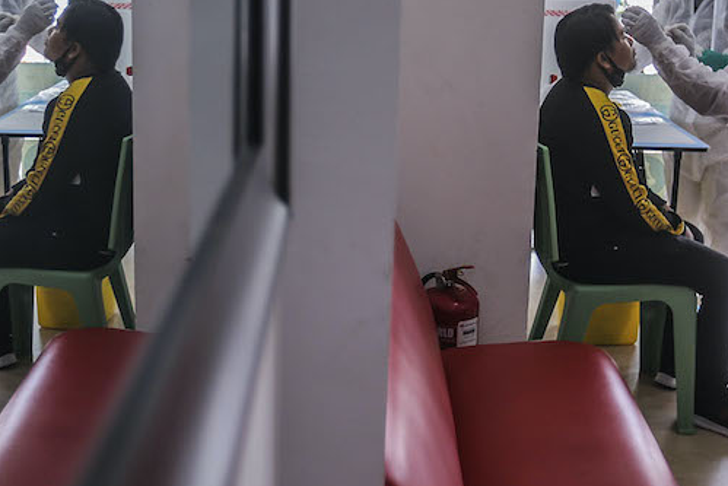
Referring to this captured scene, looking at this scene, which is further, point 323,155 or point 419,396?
point 419,396

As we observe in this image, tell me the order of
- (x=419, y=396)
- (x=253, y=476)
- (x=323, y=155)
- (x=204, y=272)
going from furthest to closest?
(x=419, y=396)
(x=323, y=155)
(x=253, y=476)
(x=204, y=272)

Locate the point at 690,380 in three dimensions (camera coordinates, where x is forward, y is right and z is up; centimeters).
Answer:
(334, 92, -38)

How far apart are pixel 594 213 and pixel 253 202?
247 cm

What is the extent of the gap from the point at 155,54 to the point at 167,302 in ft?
6.99

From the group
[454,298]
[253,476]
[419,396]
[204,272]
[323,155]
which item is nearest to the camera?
[204,272]

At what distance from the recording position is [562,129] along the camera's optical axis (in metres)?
3.34

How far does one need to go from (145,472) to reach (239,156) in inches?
24.4

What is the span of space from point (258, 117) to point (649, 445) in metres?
1.35

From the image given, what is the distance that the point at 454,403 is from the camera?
2468mm

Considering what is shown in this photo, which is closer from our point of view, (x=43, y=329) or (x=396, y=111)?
(x=396, y=111)

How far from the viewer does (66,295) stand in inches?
124

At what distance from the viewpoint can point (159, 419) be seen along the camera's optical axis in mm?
476

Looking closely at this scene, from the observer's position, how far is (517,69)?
3.22 meters

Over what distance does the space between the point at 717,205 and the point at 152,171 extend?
2.53 meters

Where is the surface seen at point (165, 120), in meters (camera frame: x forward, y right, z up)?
(2.75, -0.48, 0.30)

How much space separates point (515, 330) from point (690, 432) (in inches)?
22.2

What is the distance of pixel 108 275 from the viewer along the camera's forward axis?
3054 mm

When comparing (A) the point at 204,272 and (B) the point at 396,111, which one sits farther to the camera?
(B) the point at 396,111

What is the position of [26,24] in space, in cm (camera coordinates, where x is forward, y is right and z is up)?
(325, -98, 64)

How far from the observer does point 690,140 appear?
3.74 meters

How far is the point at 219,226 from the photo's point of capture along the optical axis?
80cm

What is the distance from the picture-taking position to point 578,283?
11.0ft
